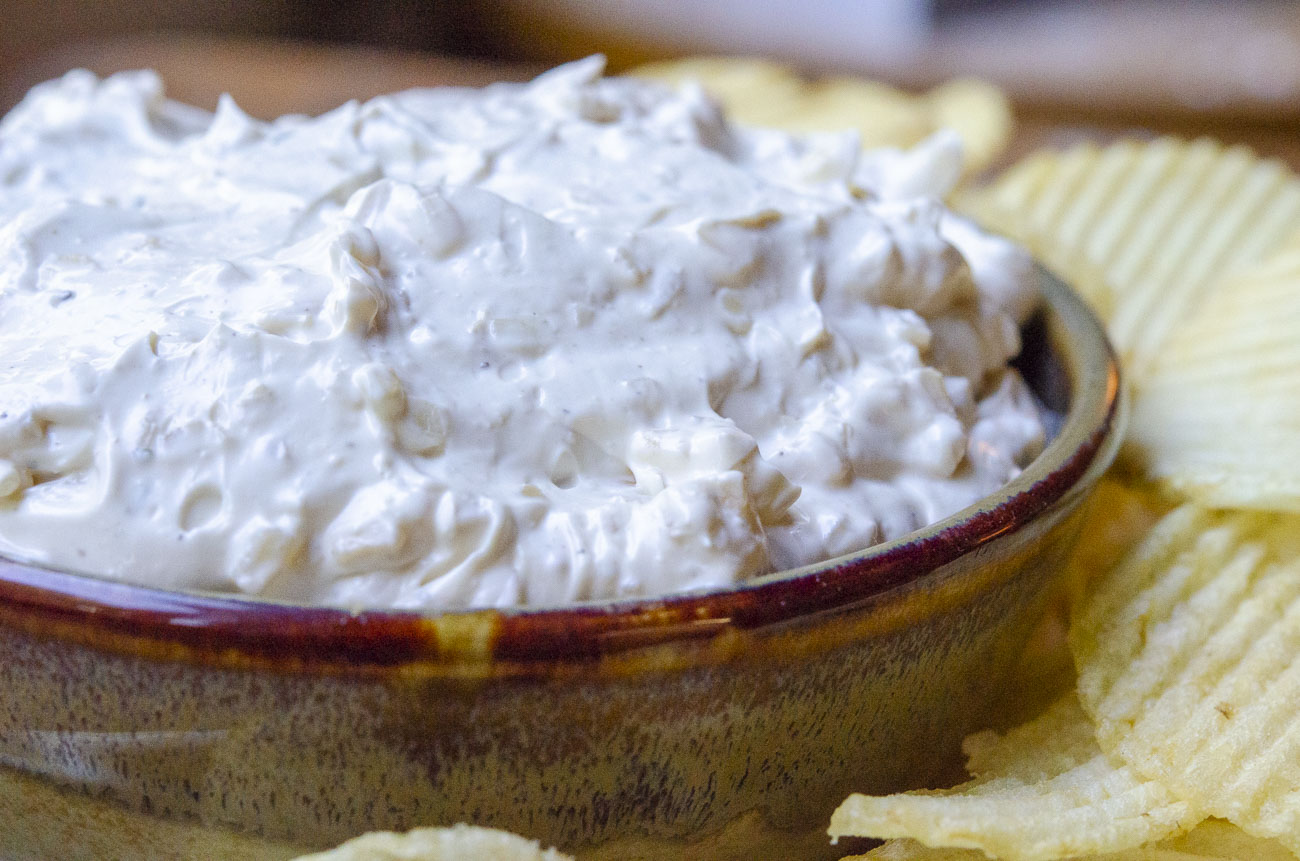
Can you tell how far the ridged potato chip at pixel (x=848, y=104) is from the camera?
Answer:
265 millimeters.
